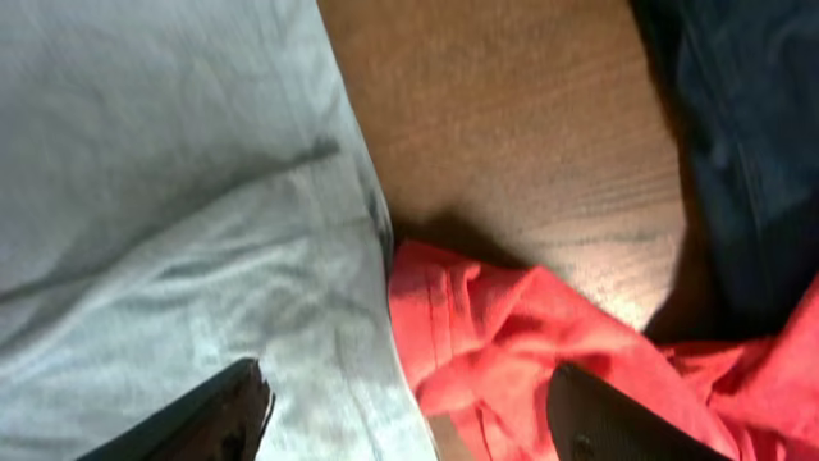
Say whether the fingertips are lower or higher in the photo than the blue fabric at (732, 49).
lower
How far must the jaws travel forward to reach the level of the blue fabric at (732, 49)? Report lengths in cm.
7.9 cm
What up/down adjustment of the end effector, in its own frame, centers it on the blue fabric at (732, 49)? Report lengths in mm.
up 69 mm
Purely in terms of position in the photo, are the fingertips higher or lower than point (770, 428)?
higher
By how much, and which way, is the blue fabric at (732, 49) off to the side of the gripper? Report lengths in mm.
right 109 mm
